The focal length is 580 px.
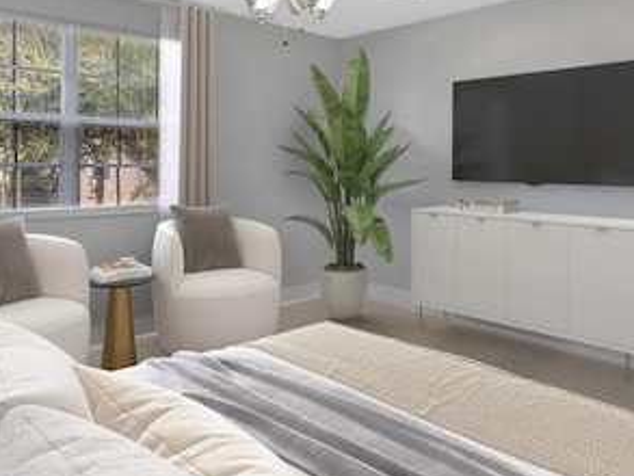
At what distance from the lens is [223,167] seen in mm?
4509

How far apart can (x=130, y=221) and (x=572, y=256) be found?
9.44 feet

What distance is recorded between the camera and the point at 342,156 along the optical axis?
4364 mm

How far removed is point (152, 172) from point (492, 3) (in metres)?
2.75

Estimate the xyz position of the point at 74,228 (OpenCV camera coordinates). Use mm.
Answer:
(-1558, -89, 3839)

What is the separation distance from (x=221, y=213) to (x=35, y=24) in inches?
64.9

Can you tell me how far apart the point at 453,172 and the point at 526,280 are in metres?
1.19

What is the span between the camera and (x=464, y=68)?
4.25 m

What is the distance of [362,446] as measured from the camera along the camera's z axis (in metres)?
1.29

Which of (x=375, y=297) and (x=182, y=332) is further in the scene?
(x=375, y=297)

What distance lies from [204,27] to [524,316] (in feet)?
9.74

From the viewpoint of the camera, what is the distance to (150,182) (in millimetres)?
4233

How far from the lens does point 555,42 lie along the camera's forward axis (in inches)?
145

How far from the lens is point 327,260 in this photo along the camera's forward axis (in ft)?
17.3

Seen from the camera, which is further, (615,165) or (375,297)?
(375,297)

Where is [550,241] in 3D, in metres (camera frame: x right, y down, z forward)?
(1.40, 0.00, 3.41)

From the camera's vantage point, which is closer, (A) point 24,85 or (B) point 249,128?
(A) point 24,85

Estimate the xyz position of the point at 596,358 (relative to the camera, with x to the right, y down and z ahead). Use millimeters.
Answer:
(1719, 714, 3577)

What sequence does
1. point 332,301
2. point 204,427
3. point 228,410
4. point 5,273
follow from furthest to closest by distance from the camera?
1. point 332,301
2. point 5,273
3. point 228,410
4. point 204,427

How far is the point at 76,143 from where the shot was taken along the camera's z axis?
3859 mm

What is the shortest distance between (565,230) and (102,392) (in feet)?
9.44

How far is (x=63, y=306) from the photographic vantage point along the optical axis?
2.98m

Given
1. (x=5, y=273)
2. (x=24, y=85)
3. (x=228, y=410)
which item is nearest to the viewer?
(x=228, y=410)
